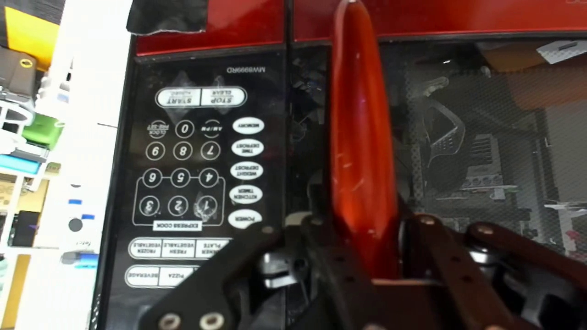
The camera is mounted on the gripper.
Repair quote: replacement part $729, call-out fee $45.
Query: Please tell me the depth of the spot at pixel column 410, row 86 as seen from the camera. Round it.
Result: 20 centimeters
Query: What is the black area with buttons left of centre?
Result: A microwave control panel
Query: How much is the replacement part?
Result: $729
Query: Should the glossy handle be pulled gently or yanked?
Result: Gently
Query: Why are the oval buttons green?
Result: The oval buttons are white, not green.
